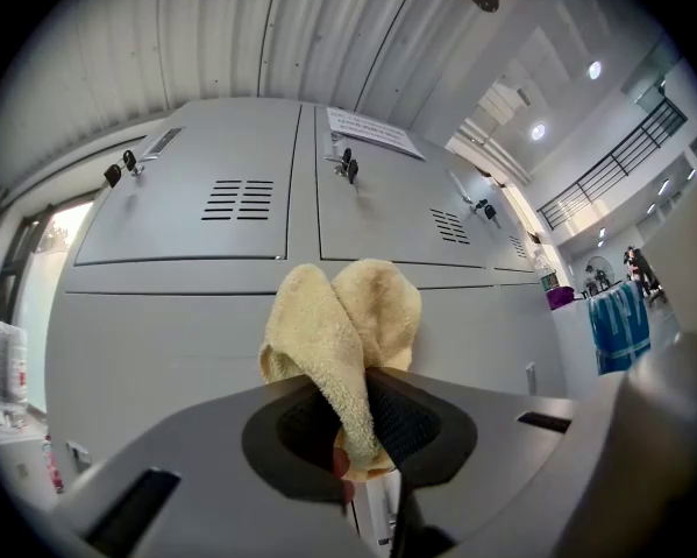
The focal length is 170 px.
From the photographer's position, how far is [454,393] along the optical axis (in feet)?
0.20

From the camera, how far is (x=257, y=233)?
0.472 feet

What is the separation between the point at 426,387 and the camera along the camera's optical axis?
71 mm

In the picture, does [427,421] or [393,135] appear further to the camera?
[393,135]

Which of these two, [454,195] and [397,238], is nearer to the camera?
[397,238]

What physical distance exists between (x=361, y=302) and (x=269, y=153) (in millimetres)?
228

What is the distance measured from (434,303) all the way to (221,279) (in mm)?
199

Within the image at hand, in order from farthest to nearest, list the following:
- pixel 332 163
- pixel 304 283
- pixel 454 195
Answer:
pixel 454 195
pixel 332 163
pixel 304 283

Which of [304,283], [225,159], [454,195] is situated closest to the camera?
[304,283]

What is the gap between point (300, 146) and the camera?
0.22 meters

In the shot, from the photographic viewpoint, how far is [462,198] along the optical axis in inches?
12.42

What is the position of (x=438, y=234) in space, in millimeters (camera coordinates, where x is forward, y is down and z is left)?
(225, -62, -124)

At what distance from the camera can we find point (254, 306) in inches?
4.73

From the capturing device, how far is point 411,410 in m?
0.06

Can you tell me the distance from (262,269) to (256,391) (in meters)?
0.09

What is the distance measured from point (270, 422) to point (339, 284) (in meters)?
0.08

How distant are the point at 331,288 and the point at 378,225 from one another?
0.384 feet

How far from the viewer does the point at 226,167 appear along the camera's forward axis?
6.43 inches

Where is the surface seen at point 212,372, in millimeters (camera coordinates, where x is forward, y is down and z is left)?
(93, 63, 93)

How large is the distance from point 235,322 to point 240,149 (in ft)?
0.73

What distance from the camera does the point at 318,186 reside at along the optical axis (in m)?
0.19

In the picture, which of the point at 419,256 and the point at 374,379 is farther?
the point at 419,256

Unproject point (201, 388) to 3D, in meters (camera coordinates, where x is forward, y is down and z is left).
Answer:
(0.086, 0.073, 0.099)
